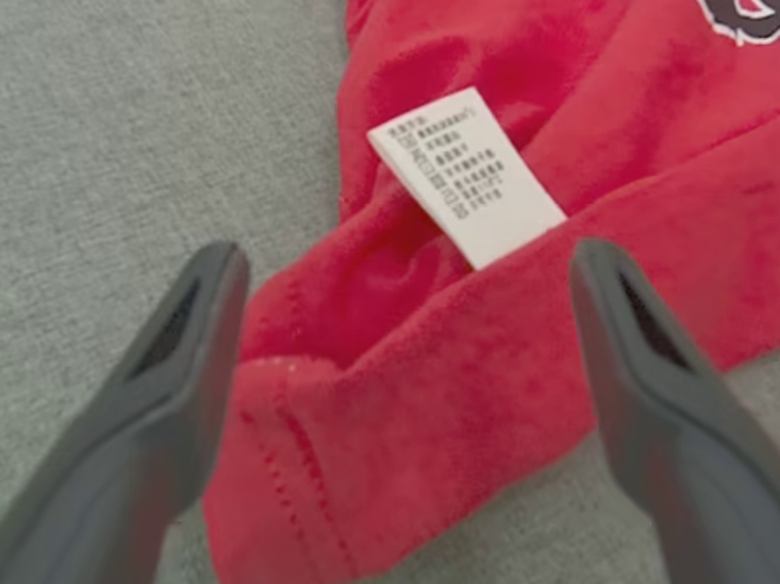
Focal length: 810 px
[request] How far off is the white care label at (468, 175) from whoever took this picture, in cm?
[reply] It's 14 cm away.
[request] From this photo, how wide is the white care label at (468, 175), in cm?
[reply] Just about 3 cm.
